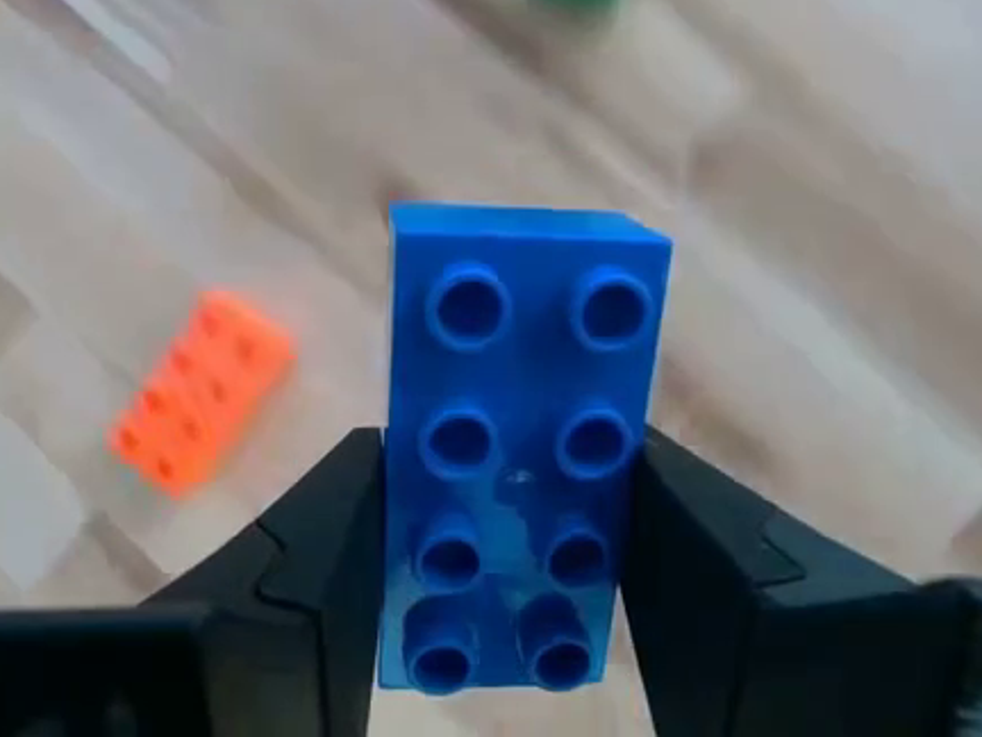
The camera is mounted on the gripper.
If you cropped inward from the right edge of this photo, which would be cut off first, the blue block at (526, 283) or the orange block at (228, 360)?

The blue block

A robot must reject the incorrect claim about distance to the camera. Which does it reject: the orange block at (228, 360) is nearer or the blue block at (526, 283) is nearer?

The orange block is nearer

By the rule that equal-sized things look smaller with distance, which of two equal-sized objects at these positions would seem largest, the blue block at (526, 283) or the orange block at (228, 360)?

The blue block

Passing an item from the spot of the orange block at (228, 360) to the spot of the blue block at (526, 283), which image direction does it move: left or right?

Right

